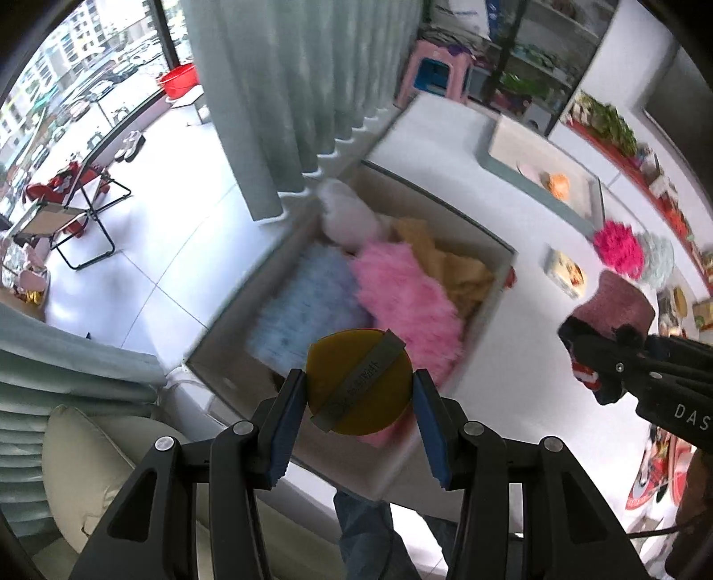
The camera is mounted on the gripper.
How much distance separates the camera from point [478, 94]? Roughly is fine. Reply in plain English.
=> The camera is 1.24 m from point [478, 94].
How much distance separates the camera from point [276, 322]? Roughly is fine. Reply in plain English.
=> The camera is 0.23 m from point [276, 322].
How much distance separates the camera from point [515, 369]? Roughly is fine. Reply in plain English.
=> The camera is 0.31 m from point [515, 369].
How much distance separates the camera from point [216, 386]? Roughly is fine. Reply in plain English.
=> The camera is 0.21 m from point [216, 386].
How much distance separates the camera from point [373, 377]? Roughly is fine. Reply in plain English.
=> The camera is 0.11 m from point [373, 377].
